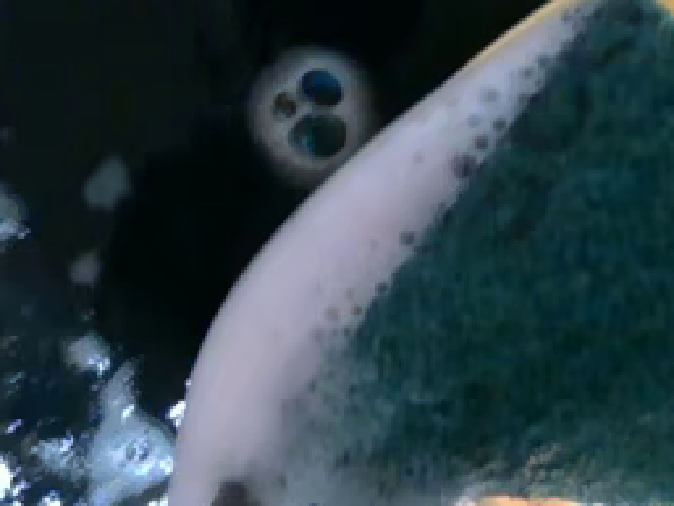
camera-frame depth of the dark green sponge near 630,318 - 3 in
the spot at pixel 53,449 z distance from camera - 4 in
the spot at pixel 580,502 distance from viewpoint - 4 in
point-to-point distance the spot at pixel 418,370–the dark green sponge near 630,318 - 1 in
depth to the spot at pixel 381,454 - 3 in
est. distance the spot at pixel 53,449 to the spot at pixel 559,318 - 3 in
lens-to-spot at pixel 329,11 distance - 4 in
